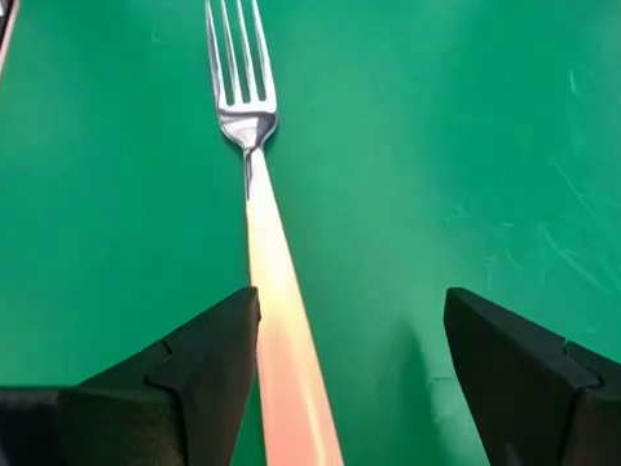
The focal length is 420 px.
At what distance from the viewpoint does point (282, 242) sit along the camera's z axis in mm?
145

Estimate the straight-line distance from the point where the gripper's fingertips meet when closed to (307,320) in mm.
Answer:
29

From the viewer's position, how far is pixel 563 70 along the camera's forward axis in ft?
0.610

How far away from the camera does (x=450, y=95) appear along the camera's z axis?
180 millimetres

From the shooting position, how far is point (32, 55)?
0.196m

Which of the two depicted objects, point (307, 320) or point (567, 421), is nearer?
point (567, 421)

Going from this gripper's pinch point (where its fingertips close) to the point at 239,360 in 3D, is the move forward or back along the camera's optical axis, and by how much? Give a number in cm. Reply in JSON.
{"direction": "back", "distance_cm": 2.1}

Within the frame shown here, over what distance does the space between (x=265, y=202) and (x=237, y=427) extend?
0.267 ft

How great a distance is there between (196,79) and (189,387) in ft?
0.515

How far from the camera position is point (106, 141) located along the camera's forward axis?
0.564ft

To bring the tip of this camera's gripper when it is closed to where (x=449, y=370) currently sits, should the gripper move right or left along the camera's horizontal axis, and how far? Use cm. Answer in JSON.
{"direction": "right", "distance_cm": 3.2}

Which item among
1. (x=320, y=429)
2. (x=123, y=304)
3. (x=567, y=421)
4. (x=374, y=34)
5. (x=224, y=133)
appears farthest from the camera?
(x=374, y=34)

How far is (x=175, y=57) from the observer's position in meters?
0.193

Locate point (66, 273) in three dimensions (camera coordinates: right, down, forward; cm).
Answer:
(-8.5, 1.4, 14.5)

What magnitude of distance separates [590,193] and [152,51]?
197 millimetres

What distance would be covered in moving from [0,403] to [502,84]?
0.657 feet

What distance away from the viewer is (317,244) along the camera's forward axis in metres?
0.151

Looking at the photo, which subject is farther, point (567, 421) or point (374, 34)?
point (374, 34)

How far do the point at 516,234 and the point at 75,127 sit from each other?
0.181 m

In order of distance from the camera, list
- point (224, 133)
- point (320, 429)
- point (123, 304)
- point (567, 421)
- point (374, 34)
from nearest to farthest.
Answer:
point (567, 421) < point (320, 429) < point (123, 304) < point (224, 133) < point (374, 34)

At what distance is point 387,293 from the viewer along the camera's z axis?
0.141m

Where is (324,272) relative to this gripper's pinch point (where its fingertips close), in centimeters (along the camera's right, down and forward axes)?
(-0.6, -0.6, 3.6)

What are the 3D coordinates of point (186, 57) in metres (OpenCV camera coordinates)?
(-0.057, -0.081, 0.193)

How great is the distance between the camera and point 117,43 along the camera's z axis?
198 millimetres

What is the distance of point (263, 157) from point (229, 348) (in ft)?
0.314

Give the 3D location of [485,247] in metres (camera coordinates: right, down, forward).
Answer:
(0.062, 0.005, 0.148)

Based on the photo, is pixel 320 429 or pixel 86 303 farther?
pixel 86 303
